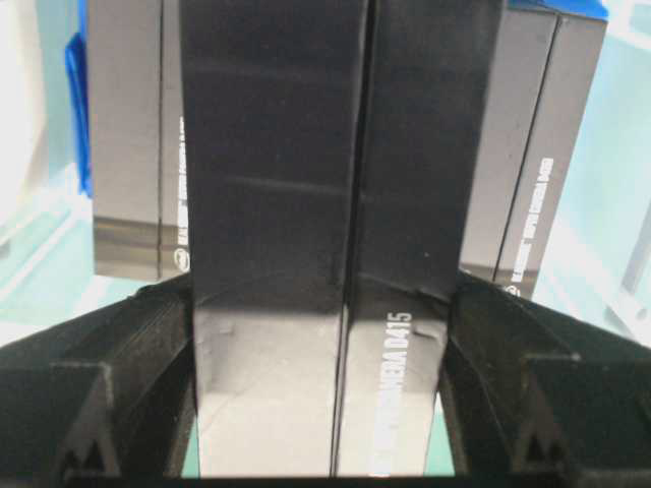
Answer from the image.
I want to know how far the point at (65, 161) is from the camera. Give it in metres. Around 0.37 metres.
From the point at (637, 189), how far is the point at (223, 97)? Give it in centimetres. It comes to 30 centimetres.
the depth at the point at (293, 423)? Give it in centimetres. It's 15 centimetres away.
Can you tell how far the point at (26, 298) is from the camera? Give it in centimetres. It's roughly 34 centimetres from the lens.
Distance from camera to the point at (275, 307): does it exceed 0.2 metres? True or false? False.
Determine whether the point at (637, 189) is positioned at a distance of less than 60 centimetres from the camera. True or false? True.
